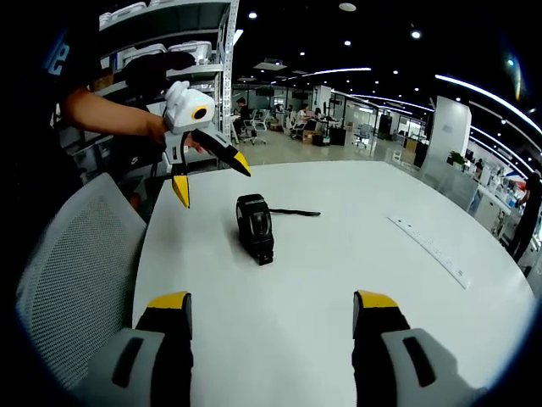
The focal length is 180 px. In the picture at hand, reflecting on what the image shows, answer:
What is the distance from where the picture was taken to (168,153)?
0.786 ft

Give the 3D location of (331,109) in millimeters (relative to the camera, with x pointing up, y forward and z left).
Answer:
(3343, 5137, -1915)

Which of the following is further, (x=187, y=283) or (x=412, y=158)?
(x=412, y=158)

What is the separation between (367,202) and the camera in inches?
18.64

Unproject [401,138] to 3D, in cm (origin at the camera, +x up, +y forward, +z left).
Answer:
(233.0, 446.6, -419.0)

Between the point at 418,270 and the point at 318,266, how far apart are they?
0.219m

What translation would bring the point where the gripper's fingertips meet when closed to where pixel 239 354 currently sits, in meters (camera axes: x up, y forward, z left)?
(-0.104, 0.026, 0.044)

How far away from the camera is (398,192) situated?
55.6 cm

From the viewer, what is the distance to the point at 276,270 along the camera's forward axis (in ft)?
0.879

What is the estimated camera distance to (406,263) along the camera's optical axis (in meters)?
0.274

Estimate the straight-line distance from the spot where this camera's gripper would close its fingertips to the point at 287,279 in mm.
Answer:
136

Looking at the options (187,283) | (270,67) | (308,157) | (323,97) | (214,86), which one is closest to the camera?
(187,283)

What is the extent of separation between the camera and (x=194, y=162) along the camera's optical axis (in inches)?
40.08

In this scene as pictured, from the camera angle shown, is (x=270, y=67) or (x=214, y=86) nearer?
(x=214, y=86)

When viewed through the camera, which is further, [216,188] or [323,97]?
[323,97]

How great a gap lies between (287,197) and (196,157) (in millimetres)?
792

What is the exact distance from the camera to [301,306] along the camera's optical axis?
215 millimetres

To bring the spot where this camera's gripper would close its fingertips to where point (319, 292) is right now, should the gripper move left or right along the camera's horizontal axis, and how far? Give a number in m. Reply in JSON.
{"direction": "right", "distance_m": 0.061}

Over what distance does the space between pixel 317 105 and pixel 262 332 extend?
250.27 inches

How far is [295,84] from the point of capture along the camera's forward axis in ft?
16.549

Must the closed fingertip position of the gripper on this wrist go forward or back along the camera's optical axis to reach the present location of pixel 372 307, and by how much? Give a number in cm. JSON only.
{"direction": "back", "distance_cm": 4.2}

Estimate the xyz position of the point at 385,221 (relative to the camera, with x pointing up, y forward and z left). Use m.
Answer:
(-0.031, 0.393, -0.283)

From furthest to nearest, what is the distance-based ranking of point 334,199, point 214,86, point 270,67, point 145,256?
point 270,67
point 214,86
point 334,199
point 145,256

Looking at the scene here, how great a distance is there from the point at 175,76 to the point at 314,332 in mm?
1194

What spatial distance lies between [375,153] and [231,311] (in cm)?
533.0

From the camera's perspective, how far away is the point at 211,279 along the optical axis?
0.242m

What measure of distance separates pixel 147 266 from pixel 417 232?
0.600m
